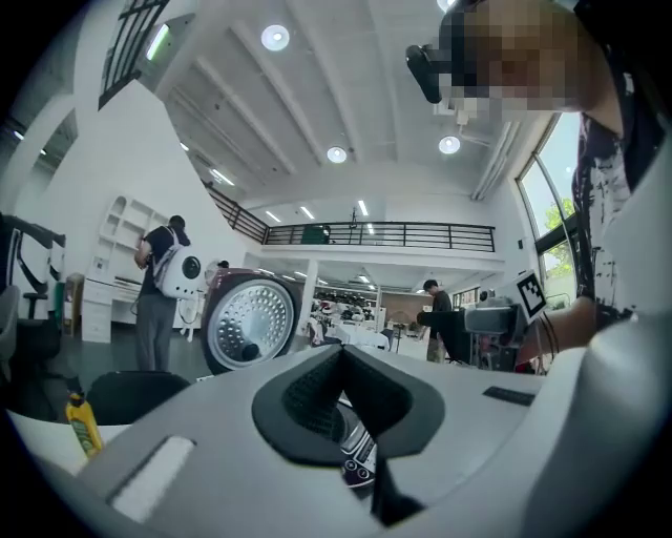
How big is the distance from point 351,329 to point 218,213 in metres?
3.444

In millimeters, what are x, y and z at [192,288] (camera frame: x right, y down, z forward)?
(-2693, 404, 2313)

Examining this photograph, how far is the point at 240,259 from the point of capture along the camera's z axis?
3.358m

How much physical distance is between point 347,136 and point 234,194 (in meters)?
6.184

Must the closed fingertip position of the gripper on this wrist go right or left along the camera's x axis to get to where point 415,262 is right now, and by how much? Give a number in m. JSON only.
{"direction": "right", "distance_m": 1.995}

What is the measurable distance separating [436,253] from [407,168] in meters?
3.233

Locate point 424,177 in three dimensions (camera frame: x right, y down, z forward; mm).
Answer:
(2889, -3003, 4508)

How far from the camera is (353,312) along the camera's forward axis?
4.204 metres

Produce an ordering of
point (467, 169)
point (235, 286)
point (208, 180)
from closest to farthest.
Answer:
point (235, 286), point (467, 169), point (208, 180)

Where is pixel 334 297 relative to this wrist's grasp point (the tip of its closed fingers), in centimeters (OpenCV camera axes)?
(-12.0, 85.7, 444.2)

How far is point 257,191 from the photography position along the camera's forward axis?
6.871 meters

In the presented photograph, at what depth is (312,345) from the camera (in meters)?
2.331

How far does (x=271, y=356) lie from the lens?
386mm

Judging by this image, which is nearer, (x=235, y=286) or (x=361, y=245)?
(x=235, y=286)

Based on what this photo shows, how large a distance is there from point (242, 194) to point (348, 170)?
5.615 m

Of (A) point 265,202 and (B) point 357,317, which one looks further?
(A) point 265,202

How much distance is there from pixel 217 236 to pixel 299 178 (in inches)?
184.67

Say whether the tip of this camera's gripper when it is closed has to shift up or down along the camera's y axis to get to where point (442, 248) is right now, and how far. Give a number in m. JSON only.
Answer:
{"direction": "up", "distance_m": 0.532}

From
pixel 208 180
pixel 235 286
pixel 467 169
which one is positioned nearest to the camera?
pixel 235 286

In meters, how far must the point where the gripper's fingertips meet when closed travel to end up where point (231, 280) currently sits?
0.275

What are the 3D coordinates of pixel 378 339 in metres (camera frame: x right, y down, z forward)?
(0.619, 1.129, 2.273)

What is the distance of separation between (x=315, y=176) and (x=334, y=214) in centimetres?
203.3

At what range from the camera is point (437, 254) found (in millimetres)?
3704

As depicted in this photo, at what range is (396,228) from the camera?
14.756 feet

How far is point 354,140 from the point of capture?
4305 mm

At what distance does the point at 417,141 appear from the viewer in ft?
12.369
